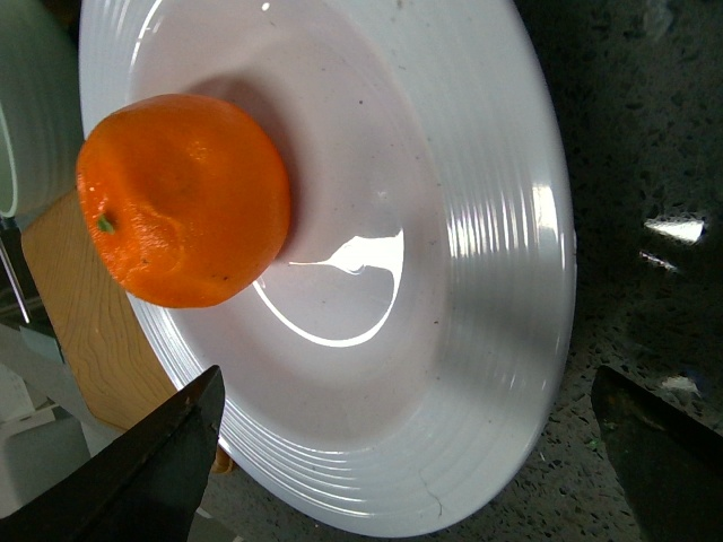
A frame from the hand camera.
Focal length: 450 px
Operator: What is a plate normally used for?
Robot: A plate is normally used for serving or holding food.
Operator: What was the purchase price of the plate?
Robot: The purchase price of the plate cannot be determined from the photo.
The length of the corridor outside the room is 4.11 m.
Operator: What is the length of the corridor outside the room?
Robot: 4.11 m
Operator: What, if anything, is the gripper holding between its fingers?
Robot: The gripper does not appear to be holding anything between its fingers.
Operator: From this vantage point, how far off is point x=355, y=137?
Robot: Approx. 13.9 centimeters.
